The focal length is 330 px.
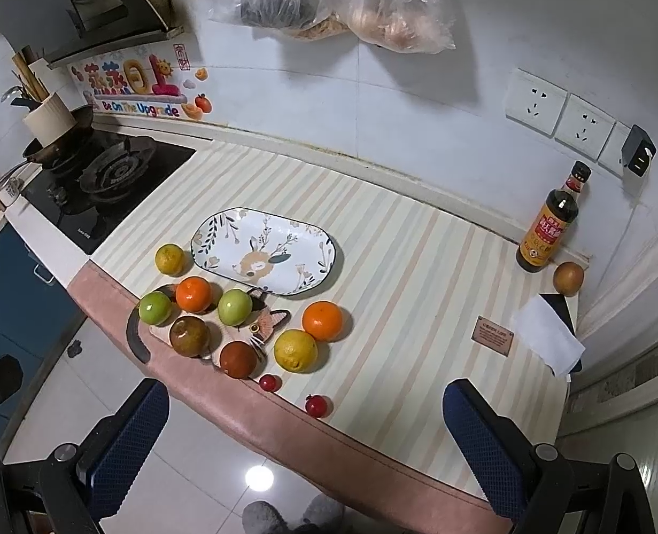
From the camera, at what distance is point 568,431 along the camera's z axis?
1.665 feet

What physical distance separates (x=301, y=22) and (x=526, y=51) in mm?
346

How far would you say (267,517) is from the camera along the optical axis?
2.924ft

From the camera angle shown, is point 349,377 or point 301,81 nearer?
point 349,377

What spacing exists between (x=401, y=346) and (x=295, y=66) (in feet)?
1.837

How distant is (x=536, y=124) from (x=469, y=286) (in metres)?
0.313

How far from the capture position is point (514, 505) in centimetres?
6.0

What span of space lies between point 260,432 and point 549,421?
18.40 inches

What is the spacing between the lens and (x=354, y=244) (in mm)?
620

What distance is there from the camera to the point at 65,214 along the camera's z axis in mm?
719

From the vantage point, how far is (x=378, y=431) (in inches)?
16.80

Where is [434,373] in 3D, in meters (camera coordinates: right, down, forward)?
(0.165, 0.162, 0.474)

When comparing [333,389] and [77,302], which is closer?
[333,389]

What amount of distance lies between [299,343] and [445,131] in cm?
44.6

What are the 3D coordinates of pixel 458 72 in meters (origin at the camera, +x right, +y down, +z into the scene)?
(0.213, -0.315, 0.439)

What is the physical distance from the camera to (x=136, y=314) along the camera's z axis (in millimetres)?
540

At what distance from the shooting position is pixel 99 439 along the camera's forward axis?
68 millimetres

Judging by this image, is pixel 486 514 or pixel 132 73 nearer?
pixel 486 514

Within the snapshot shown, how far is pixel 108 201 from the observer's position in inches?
28.39

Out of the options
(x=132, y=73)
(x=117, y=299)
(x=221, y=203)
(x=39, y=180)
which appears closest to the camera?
(x=117, y=299)

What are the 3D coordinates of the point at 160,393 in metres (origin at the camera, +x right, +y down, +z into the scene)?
(-0.060, 0.045, 0.101)

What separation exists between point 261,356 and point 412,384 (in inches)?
9.36

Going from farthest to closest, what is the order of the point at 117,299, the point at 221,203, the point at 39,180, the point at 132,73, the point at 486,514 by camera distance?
the point at 39,180
the point at 132,73
the point at 221,203
the point at 117,299
the point at 486,514
